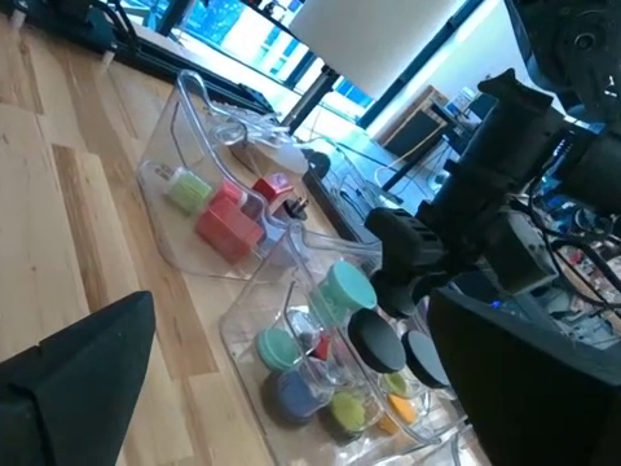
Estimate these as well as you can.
**Question:** To guide a person at the camera from the teal cap at pixel (347, 291) to the red block at pixel (225, 223), do I say go left or right?
**Answer:** Left

**Question:** In a frame centered on the teal cap at pixel (347, 291) with image x pointing right, is the x coordinate of the red block at pixel (225, 223) positive or negative?
**Answer:** Negative

